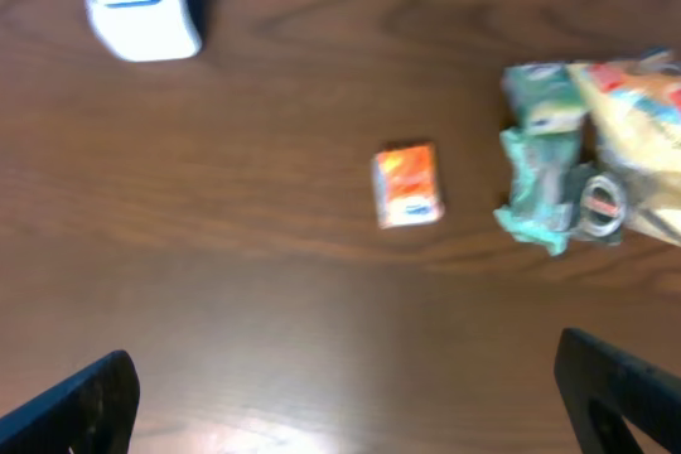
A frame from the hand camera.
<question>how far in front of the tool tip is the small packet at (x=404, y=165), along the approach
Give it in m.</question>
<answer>0.311</answer>
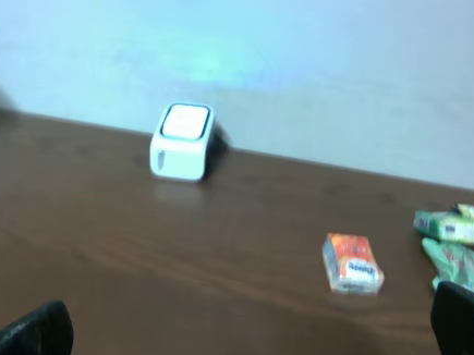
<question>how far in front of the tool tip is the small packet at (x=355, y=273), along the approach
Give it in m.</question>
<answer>0.247</answer>
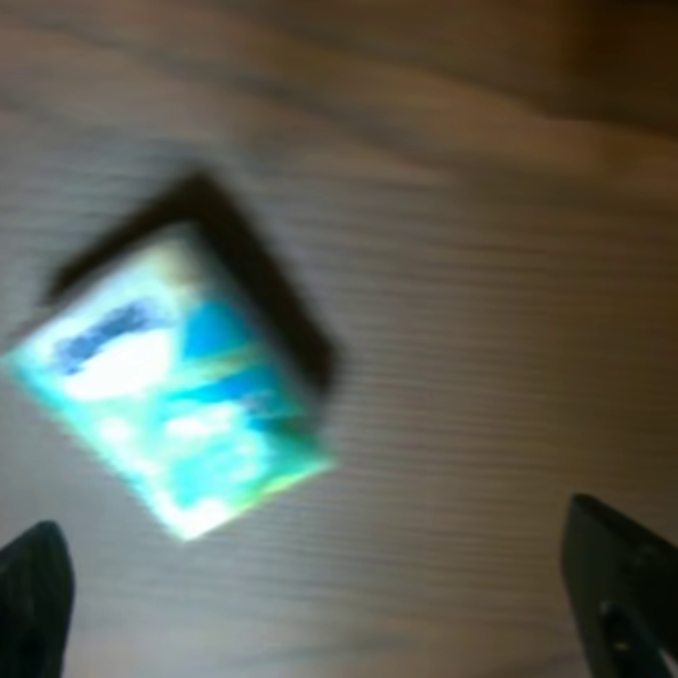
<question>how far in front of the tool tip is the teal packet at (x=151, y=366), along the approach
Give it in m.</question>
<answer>0.055</answer>
